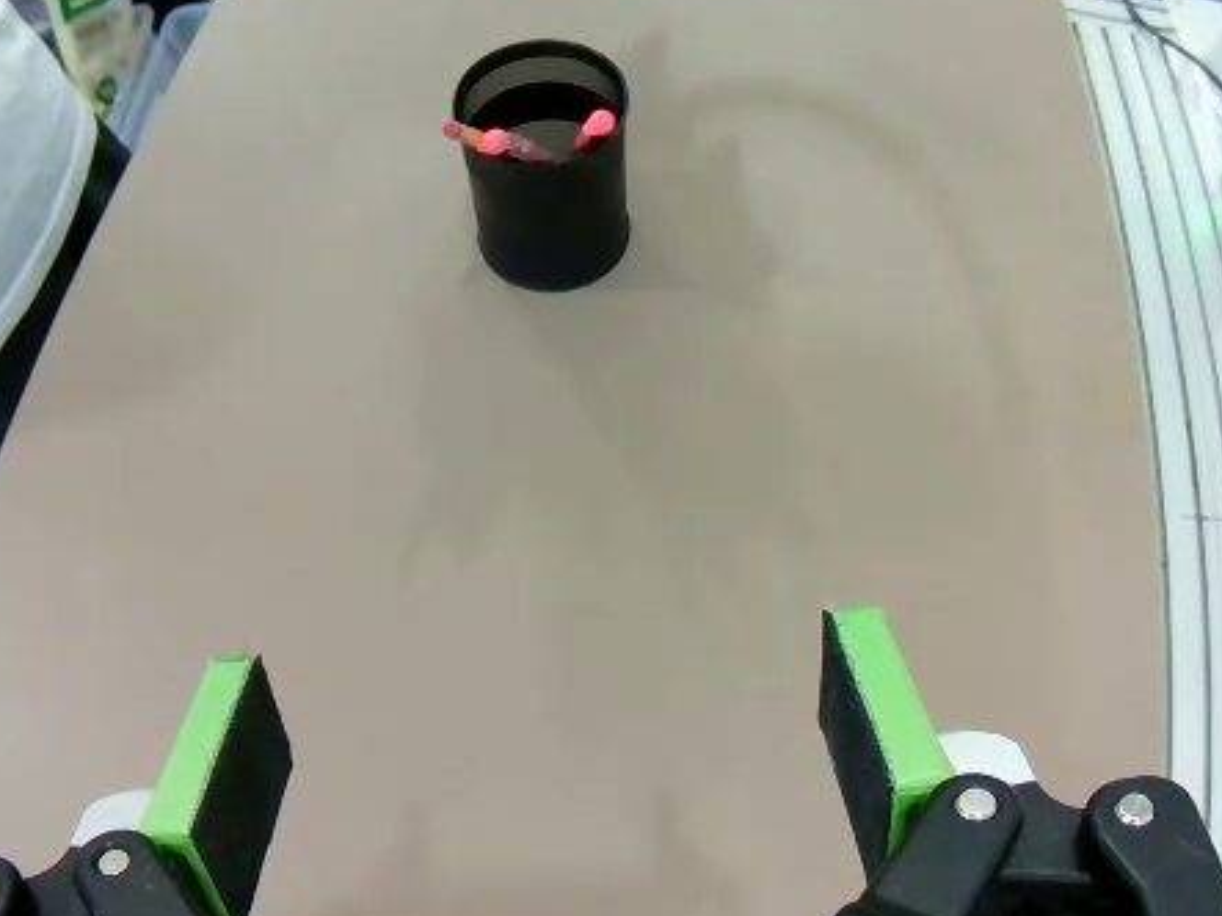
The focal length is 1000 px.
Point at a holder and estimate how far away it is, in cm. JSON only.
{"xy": [544, 205], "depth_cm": 45.8}
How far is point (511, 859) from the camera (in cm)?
38.6
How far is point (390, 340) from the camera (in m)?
0.51
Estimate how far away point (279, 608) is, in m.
0.45
